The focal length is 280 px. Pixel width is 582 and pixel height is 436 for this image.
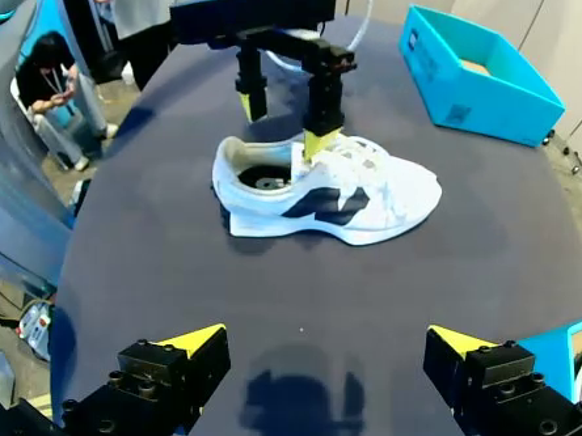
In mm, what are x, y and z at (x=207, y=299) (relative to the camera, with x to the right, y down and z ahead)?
(-103, 97, 316)

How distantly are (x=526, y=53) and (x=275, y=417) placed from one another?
105.47 inches

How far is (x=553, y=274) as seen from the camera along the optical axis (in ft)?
0.987

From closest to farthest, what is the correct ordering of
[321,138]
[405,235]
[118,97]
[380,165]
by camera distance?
[321,138]
[380,165]
[405,235]
[118,97]

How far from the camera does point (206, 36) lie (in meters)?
0.129

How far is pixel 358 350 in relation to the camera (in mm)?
281

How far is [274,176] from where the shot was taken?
0.347 m

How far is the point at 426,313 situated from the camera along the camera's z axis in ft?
0.970

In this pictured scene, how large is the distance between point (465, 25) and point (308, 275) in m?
0.790

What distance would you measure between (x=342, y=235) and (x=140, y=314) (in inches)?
11.15

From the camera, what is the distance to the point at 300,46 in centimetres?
16.1

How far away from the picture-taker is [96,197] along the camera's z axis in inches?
15.74

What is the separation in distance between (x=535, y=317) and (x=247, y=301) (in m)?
0.420

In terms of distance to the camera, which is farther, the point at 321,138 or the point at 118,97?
the point at 118,97

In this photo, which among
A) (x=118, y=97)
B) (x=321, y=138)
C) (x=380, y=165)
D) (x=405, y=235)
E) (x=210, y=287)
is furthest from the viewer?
(x=118, y=97)

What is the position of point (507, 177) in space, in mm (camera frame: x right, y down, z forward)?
(405, -84, 400)

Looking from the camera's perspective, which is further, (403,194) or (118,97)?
(118,97)

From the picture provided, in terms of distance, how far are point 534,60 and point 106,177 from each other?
274.0 cm

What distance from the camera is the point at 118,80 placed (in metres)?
1.995

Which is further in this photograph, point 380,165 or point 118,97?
point 118,97

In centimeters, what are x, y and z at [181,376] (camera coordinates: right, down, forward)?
(-3.7, 5.0, 7.3)

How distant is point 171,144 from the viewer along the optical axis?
17.55 inches

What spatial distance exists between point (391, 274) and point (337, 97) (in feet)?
0.754
